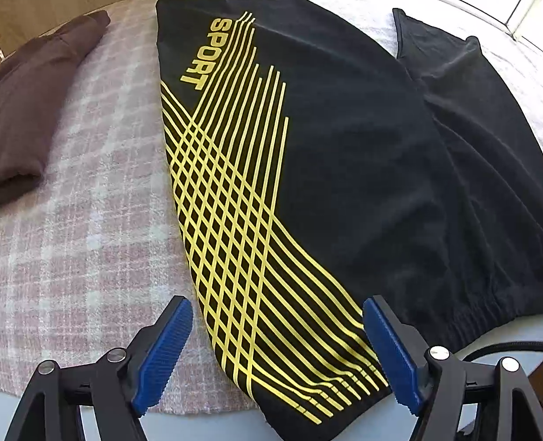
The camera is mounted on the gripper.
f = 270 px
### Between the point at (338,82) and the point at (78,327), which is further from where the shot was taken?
the point at (338,82)

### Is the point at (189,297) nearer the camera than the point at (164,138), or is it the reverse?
the point at (189,297)

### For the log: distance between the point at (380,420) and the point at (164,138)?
0.284 meters

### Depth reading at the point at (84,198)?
0.191 meters

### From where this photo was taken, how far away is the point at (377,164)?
0.208 meters

